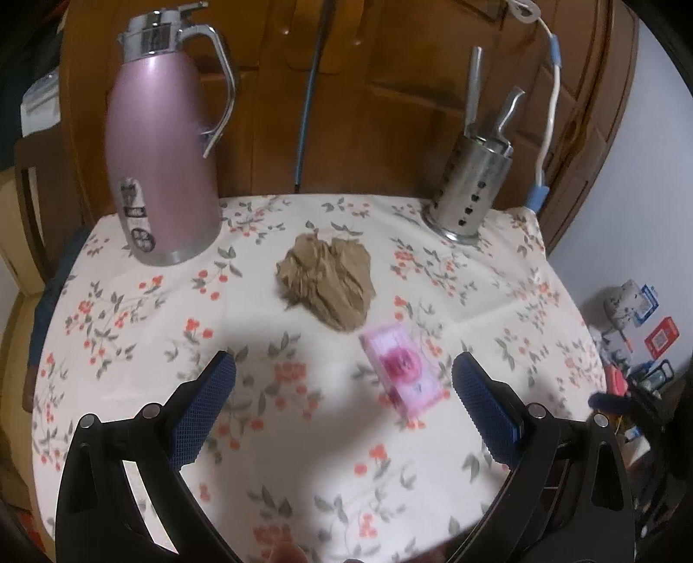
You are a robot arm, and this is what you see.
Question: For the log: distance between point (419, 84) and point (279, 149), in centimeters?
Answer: That's roughly 25.3 centimeters.

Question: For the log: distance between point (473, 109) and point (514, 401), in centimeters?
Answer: That's roughly 40.3 centimeters.

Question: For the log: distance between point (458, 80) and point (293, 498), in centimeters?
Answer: That's roughly 59.7 centimeters.

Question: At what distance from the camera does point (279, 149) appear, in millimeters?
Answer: It's roughly 363 millimeters from the lens.

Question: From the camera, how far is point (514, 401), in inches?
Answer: Close to 2.7 inches.

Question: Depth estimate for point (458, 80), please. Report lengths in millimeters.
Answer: 332 millimeters, roughly.

